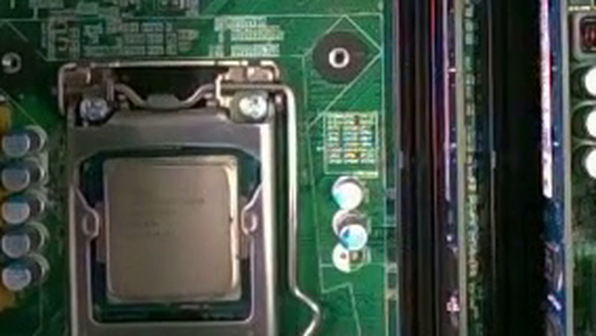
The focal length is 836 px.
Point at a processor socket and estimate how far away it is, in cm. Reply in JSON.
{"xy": [171, 238], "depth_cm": 18.4}
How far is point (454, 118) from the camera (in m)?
0.185
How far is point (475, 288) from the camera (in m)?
0.187
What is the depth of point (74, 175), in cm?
18.4
